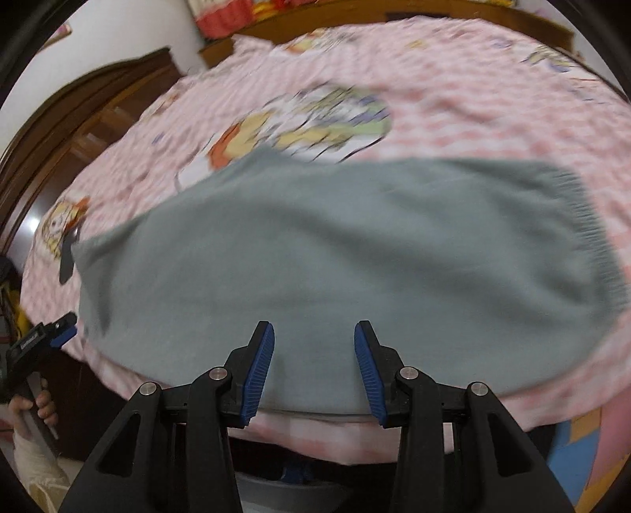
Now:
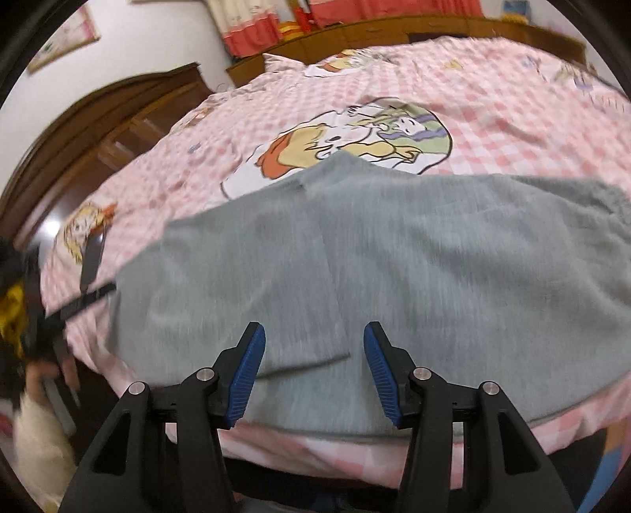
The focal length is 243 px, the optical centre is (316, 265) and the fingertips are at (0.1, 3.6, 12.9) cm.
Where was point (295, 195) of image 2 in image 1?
[223, 190]
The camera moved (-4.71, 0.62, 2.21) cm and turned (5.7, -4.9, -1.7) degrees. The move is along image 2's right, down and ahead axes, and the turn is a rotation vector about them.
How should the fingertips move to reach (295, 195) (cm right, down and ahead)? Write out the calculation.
In image 1: (223, 190)
Lens distortion: too large to triangulate
Estimated depth ≈ 19.4 cm
Right of the camera = (x − centre x) × depth ÷ focal length = (295 − 316) × 19.4 ÷ 243 = -1.7 cm
Down from the camera = (y − centre y) × depth ÷ focal length = (195 − 265) × 19.4 ÷ 243 = -5.6 cm
From the fingertips = (right, down, depth) − fingertips = (-1.7, -5.6, 19.4) − (0.1, 3.6, 12.9) = (-1.8, -9.2, 6.5) cm
Is that point where the fingertips would close? no
